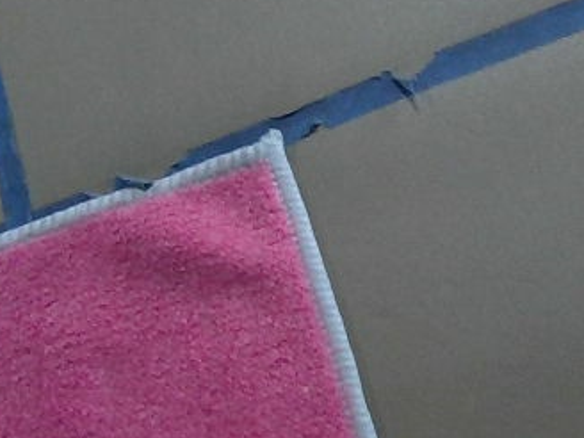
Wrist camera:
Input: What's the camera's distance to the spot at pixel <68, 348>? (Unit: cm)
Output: 25.1 cm
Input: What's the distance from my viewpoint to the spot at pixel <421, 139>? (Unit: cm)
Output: 24.2 cm
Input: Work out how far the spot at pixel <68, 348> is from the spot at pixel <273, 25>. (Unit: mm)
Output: 118 mm
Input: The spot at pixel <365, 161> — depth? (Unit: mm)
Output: 245 mm
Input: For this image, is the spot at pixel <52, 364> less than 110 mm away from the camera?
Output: no
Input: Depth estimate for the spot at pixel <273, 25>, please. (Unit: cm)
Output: 26.4 cm
